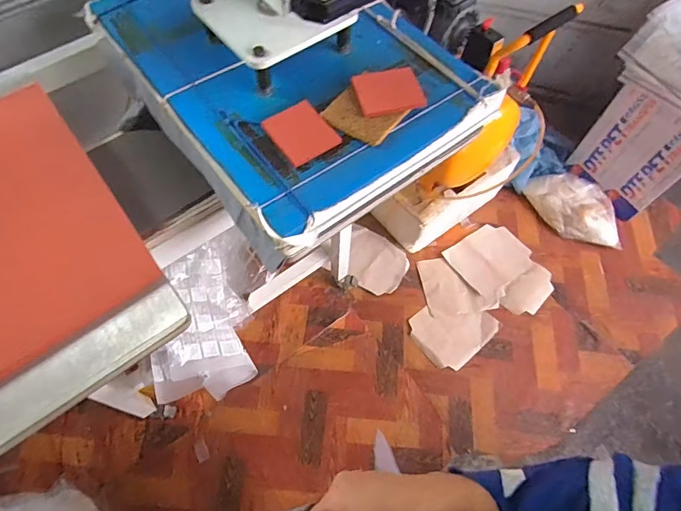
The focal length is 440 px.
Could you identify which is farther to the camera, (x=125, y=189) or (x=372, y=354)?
(x=372, y=354)

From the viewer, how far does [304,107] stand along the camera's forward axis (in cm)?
63.2

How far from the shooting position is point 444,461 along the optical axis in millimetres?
1291

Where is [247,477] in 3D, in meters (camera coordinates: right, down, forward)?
(-0.278, 0.657, 1.265)

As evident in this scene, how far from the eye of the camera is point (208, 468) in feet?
4.195

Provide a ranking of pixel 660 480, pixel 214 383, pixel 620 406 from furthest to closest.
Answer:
pixel 620 406 > pixel 214 383 > pixel 660 480

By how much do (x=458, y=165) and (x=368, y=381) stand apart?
0.754 metres

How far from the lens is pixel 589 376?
4.758 ft

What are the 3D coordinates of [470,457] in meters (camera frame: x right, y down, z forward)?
(0.384, 0.603, 1.316)

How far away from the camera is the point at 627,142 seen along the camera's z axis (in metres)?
1.556

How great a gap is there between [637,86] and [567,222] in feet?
1.604

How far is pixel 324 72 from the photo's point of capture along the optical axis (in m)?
0.706

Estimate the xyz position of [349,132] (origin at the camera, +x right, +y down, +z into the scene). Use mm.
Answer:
(11, -173, 614)

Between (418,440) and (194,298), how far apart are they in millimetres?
784

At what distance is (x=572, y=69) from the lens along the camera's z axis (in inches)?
68.15

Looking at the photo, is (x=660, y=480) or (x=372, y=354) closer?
(x=660, y=480)

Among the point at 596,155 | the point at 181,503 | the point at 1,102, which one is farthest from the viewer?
the point at 596,155

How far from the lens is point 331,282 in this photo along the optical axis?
155.2 cm

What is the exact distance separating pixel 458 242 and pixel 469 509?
132.3cm

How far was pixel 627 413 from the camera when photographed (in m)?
1.409

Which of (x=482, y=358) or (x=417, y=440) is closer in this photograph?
(x=417, y=440)

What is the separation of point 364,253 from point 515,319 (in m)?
0.567

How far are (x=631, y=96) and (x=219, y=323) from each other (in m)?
1.432
